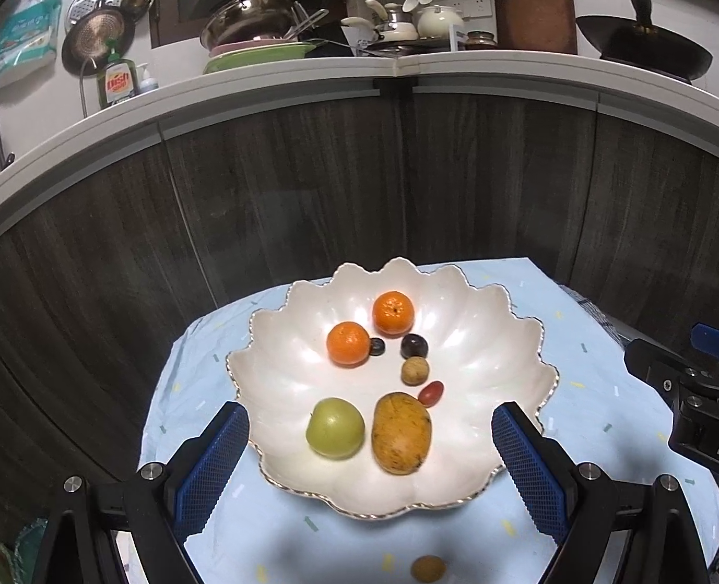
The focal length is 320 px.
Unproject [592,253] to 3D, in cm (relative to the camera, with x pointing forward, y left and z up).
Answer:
(39.9, -35.8, 6.6)

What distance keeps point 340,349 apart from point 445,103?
466mm

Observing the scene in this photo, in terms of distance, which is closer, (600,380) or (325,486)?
(325,486)

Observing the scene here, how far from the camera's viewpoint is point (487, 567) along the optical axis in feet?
0.50

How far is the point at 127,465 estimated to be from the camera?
45.3 cm

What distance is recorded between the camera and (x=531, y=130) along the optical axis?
0.39m

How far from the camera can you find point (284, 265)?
1.833ft

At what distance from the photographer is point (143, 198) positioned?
35.7cm

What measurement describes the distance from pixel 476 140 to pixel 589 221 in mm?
228

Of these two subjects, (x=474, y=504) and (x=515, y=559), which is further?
(x=474, y=504)

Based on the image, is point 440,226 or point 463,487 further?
point 440,226

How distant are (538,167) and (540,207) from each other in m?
0.07

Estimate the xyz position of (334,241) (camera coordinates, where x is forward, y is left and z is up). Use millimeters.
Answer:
(613, 47, 97)

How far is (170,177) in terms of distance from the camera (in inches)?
14.76

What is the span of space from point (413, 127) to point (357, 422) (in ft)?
1.83

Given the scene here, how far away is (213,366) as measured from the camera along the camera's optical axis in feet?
1.15

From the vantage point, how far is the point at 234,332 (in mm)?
401

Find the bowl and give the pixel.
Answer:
[479, 327]
